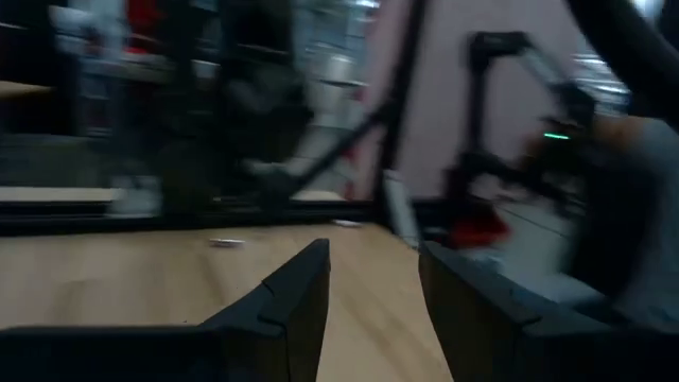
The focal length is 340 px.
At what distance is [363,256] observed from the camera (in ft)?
1.747

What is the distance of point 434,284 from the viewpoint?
92mm

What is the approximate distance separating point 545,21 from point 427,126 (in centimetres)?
73.1

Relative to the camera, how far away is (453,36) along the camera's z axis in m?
1.486

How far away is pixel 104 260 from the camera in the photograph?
1.325 feet

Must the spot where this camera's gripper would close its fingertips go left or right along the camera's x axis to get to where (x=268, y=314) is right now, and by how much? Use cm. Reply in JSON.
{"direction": "left", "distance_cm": 2.3}

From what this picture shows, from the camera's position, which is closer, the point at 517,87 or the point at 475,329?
the point at 475,329

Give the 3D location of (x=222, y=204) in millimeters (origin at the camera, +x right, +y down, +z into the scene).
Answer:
(-195, 16, 561)

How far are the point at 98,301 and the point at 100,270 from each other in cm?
6.2

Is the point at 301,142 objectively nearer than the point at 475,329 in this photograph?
No

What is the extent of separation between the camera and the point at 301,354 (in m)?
0.068

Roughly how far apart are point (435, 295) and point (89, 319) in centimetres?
35.0

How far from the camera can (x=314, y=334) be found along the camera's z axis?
3.15 inches

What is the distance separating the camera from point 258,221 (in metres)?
0.568

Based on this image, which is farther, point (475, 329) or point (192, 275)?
point (192, 275)

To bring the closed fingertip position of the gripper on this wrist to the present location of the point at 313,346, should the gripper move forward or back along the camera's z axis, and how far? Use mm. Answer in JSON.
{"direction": "back", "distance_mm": 31}

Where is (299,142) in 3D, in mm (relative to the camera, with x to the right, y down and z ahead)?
(-40, -49, 330)

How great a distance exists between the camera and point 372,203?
0.683 m

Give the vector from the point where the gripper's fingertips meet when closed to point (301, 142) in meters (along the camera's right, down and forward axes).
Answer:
(-0.049, -0.069, 0.222)

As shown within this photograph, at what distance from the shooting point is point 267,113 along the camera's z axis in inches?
12.01

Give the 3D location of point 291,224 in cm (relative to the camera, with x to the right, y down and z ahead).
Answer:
(-8.8, 5.3, 60.1)

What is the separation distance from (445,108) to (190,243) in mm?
1360

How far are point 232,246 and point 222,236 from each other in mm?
38

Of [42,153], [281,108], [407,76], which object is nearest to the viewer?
[281,108]

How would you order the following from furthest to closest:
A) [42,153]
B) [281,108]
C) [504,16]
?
1. [42,153]
2. [504,16]
3. [281,108]

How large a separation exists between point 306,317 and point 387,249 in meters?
0.511

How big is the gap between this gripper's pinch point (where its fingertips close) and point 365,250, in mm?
452
